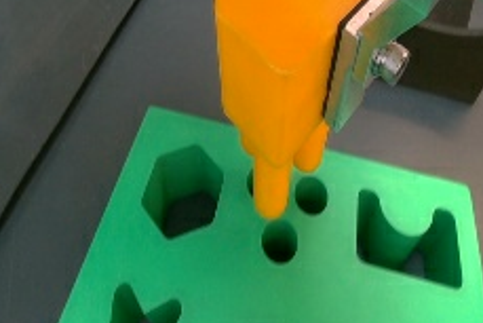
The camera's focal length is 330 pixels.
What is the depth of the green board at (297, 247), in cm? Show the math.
True size ≈ 23.2 cm
Edge pixels: (91, 247), (477, 247)
Size in pixels = 477 − 91 = 386 px
Depth = focal length × true size / size in pixels = 330 × 23.2 / 386 = 19.8 cm
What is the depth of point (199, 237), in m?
0.198
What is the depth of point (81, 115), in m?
0.301
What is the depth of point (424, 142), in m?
0.295
